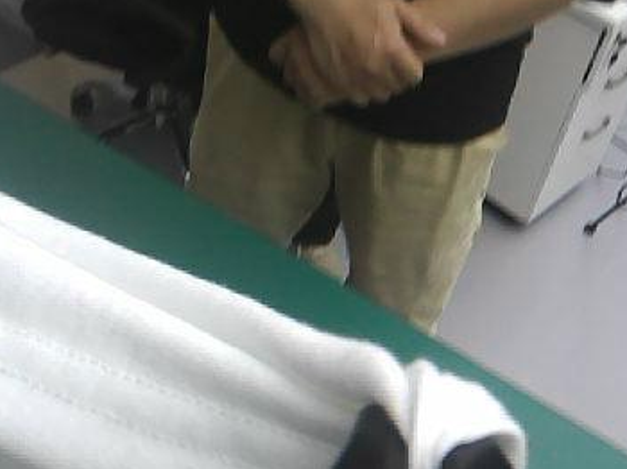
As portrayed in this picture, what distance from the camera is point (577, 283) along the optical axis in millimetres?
2079

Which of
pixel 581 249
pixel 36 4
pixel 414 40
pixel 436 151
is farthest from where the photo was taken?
pixel 581 249

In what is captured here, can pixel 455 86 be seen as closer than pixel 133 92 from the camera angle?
Yes

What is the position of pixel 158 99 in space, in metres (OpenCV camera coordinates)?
(-0.356, -0.315, 2.116)

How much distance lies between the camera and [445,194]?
106.5 centimetres

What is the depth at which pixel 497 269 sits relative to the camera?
2.065 m

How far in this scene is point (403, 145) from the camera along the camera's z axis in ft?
3.342

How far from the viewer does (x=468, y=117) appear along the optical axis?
1005mm

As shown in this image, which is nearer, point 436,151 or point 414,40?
point 414,40

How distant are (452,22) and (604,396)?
1.239m

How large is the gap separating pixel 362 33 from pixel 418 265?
1.387 ft

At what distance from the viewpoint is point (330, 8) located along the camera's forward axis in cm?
80.2

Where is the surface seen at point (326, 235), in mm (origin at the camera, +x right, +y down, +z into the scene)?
(19, 1, 1240)

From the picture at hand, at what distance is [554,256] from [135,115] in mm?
1060

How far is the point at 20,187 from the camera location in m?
0.875

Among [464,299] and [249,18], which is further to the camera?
[464,299]

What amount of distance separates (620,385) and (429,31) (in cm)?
130.3

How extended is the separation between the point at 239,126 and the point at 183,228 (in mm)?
257

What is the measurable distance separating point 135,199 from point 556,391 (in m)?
1.198

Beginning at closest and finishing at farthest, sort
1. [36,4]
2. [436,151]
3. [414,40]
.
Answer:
[414,40]
[436,151]
[36,4]

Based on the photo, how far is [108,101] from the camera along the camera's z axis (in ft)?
7.332

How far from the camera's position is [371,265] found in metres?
1.157

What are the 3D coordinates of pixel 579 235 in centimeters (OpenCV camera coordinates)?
(68.3, 0.2, 222.0)
